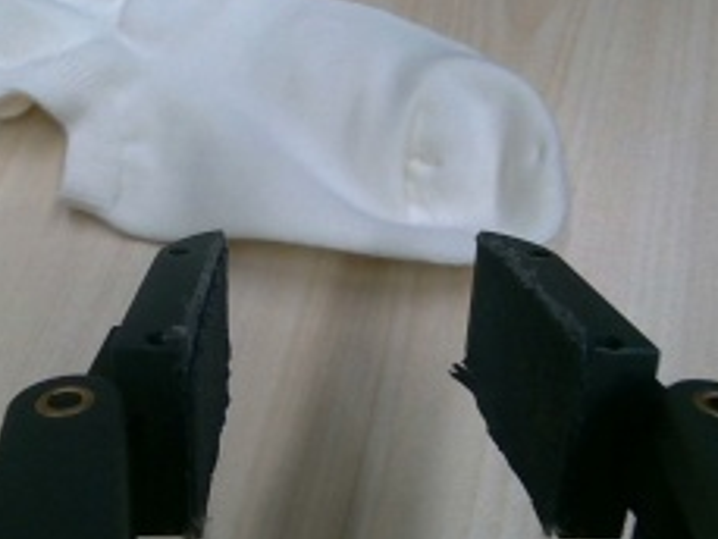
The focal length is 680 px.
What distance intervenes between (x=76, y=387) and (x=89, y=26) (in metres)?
0.133

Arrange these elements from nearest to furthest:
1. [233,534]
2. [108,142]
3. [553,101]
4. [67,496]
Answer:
[67,496], [233,534], [108,142], [553,101]

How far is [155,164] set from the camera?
0.165m

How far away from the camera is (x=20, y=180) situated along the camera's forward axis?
16.2cm

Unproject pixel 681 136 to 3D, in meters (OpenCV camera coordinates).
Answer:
(0.083, -0.035, 0.184)

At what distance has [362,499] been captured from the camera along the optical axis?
0.144 meters

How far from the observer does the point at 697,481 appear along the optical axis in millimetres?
64

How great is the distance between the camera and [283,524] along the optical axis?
14.0 cm

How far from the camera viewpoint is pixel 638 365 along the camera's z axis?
7.5cm

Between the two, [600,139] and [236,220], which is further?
[600,139]

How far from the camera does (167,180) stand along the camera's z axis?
16.3 cm

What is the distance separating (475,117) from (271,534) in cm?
10.6

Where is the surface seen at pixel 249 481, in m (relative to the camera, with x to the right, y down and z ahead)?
(-0.023, 0.044, 0.143)

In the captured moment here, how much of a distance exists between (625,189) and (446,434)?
7.8cm

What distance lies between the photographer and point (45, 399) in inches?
2.62

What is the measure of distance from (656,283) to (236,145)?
10.6 cm

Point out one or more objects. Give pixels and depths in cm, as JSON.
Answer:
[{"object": "sock", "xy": [255, 101], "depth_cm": 17.5}]

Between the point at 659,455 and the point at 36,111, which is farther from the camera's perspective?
the point at 36,111
